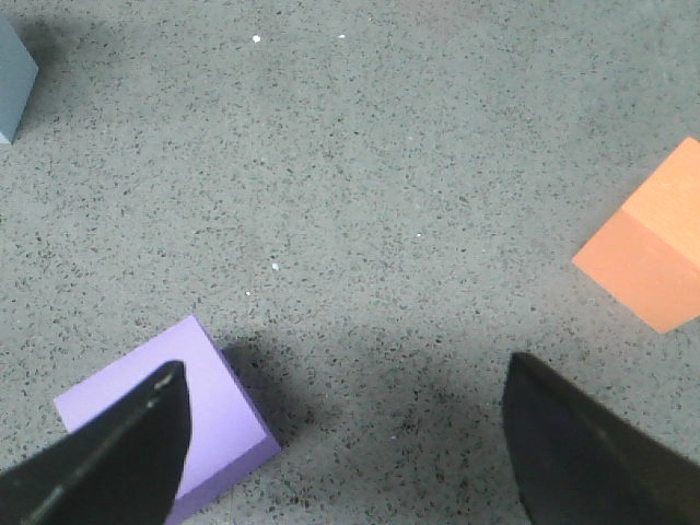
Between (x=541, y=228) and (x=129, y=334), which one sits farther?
(x=541, y=228)

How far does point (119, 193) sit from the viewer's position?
1.040ft

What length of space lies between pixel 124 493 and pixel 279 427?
19.0 centimetres

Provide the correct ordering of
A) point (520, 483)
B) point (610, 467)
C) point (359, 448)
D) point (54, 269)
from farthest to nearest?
point (54, 269) > point (359, 448) > point (520, 483) > point (610, 467)

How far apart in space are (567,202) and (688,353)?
10.3 centimetres

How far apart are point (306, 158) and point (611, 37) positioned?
9.19 inches

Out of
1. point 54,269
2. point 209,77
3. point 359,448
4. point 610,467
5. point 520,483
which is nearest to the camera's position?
point 610,467

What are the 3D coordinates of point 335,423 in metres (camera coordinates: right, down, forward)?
(-0.006, 0.086, 0.267)

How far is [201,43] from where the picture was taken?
1.201ft

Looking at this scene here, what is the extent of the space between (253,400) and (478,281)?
13.7 centimetres

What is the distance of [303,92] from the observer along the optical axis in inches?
13.82

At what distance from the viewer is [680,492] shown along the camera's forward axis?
67mm

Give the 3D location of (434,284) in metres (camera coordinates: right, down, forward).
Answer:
(0.049, 0.020, 0.298)

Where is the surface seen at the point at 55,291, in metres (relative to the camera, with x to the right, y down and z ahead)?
(-0.156, 0.022, 0.291)

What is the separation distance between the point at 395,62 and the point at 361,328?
186mm

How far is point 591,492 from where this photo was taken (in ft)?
0.261

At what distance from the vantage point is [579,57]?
14.57 inches

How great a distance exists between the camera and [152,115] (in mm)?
340

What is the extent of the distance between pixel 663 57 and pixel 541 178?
0.139 meters

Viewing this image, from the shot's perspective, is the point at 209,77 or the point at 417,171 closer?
the point at 417,171

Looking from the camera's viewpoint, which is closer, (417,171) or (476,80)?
(417,171)

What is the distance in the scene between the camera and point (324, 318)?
11.36 inches

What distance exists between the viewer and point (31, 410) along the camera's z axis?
26.6 centimetres
